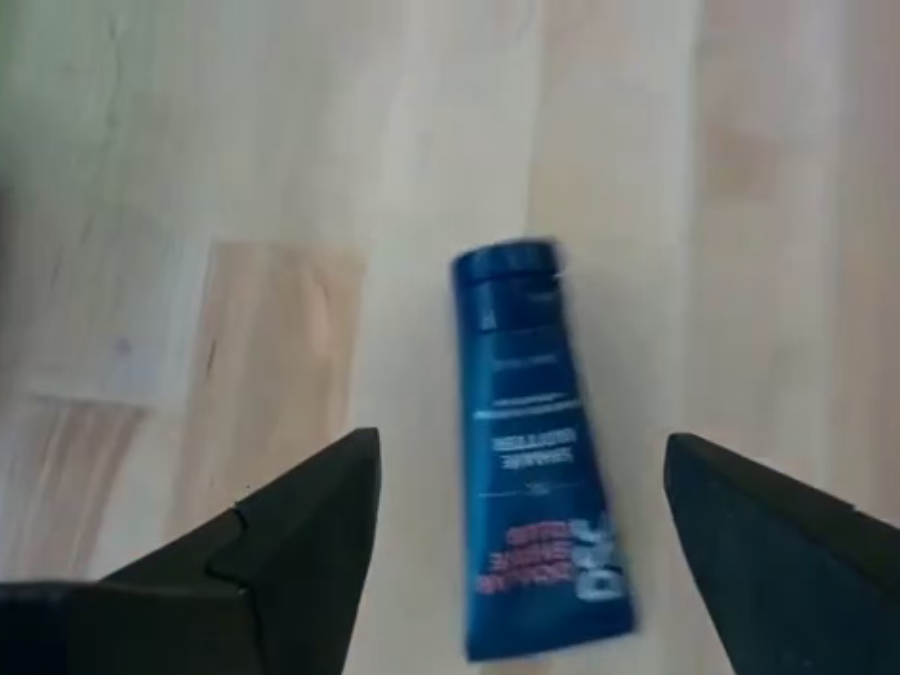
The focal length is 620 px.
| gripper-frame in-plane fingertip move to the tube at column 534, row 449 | Right: 0.7 cm / down: 2.4 cm. |
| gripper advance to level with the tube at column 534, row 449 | 4.5 cm. |
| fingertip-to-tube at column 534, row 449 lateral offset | Right: 0.7 cm. |
